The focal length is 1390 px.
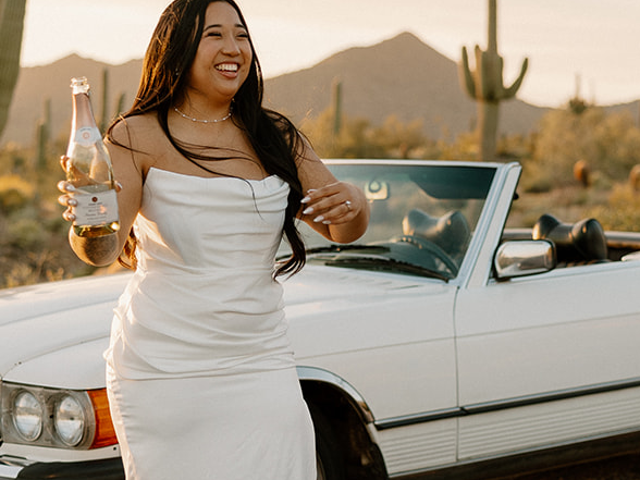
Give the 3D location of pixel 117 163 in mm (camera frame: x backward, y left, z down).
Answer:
(-3658, 529, -198)

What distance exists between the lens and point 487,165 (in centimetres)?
595

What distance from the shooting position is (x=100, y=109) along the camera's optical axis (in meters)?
44.2

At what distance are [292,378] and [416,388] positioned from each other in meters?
1.49

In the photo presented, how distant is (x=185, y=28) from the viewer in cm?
373

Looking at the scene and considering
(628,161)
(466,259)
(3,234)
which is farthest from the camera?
(628,161)

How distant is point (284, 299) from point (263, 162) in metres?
1.54

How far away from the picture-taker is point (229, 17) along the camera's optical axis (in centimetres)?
375

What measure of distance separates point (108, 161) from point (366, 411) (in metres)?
1.89

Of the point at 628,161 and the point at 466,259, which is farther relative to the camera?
the point at 628,161

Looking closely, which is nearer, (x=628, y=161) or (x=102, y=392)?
(x=102, y=392)

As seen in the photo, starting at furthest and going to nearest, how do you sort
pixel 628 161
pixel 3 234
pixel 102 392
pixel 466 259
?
1. pixel 628 161
2. pixel 3 234
3. pixel 466 259
4. pixel 102 392

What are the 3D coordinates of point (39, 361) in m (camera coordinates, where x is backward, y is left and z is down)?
(-4.62, 0.93, 0.40)

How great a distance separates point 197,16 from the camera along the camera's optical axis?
3732mm

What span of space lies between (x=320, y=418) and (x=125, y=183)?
5.56ft

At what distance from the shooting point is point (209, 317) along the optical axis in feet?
12.2

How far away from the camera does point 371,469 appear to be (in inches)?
201

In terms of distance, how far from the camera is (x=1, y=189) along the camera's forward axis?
28709mm

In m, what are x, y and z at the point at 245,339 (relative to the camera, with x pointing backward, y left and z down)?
(-3.77, 0.20, 0.27)

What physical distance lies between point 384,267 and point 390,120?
55.3 m

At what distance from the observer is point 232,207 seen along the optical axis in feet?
12.1

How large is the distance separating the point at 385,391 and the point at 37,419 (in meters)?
1.31
